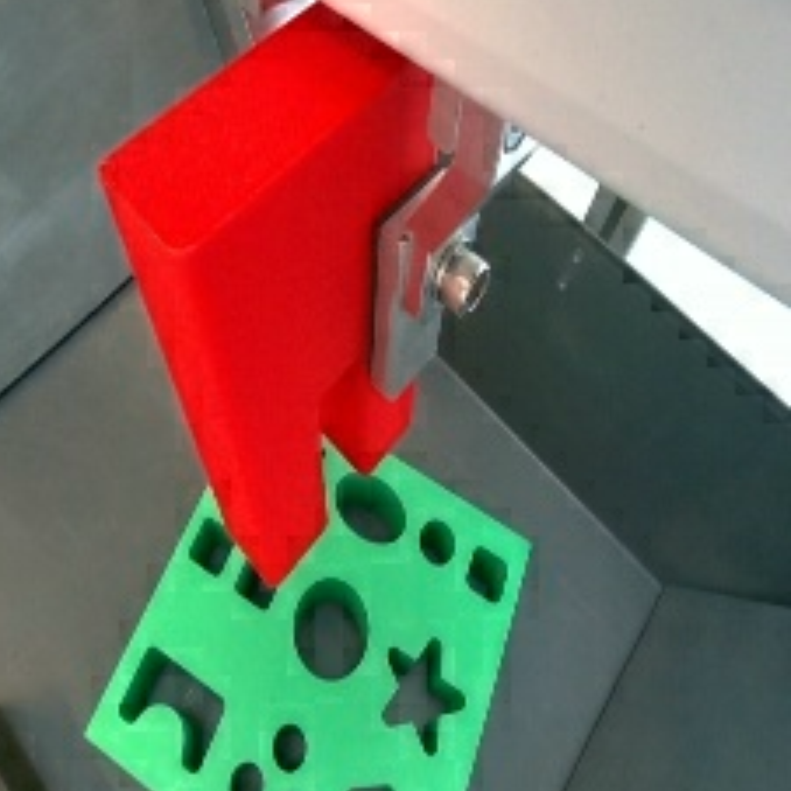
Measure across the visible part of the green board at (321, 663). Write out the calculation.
True size ≈ 22.9 cm
Endpoints: (162, 584), (478, 742)
Size in pixels = √((478 - 162)² + (742 - 584)²) = 353 px
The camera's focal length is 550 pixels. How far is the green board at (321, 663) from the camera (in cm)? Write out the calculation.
Distance = focal length · true size / size in pixels = 550 · 22.9 / 353 = 35.7 cm
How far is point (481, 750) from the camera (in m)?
0.401
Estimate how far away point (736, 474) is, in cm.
37.4
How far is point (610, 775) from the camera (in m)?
0.378
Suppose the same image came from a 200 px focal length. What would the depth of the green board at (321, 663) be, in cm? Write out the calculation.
Distance = focal length · true size / size in pixels = 200 · 22.9 / 353 = 13.0 cm
